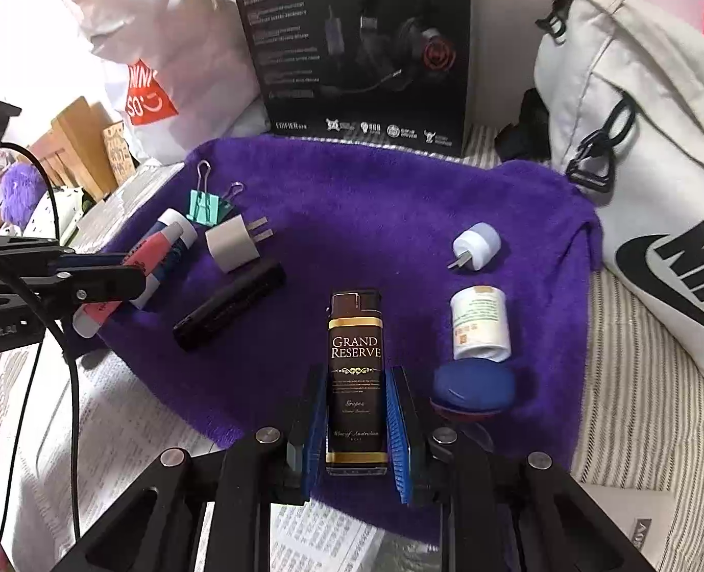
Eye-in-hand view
camera-to-surface at column 596, row 215 distance ... 145mm
camera-to-surface at column 527, row 476 distance ... 57mm
camera-to-surface at column 603, row 171 distance ... 130mm
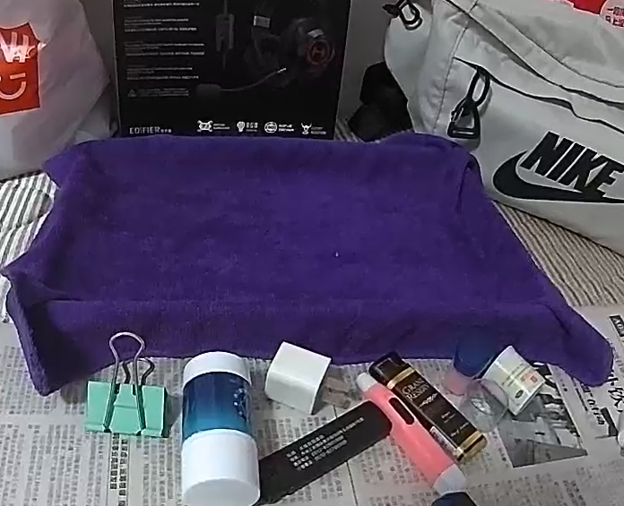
camera-to-surface at column 325, row 198 distance ... 459mm
camera-to-surface at column 5, row 230 distance ... 386mm
camera-to-surface at column 287, row 324 distance ... 304mm
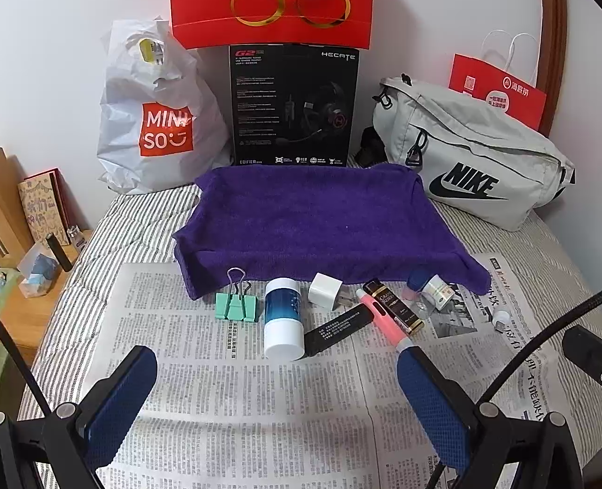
camera-to-surface at column 302, row 109 distance ... 451mm
camera-to-surface at column 338, row 181 distance ... 461mm
camera-to-surface at column 282, row 42 distance ... 366mm
